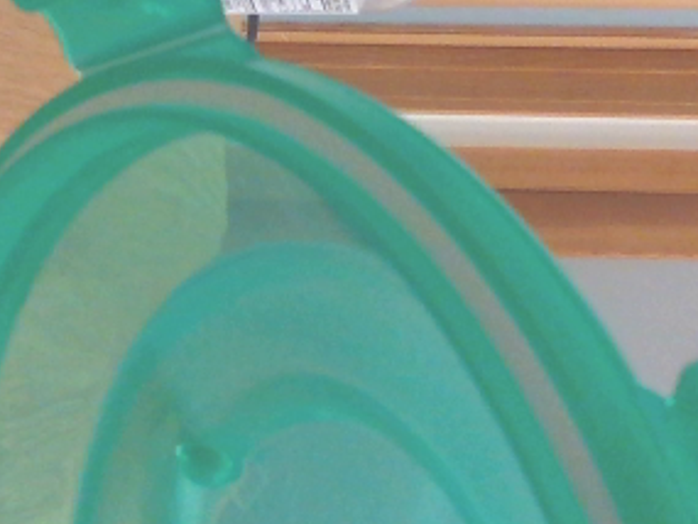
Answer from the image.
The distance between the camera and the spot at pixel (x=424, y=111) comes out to 1.92 m.
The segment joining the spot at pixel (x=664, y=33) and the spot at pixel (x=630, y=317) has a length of 0.44 m.
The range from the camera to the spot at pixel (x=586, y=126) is 1.96 m.
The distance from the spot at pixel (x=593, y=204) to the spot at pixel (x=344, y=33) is 0.44 m.
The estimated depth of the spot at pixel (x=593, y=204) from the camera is 2.08 m.
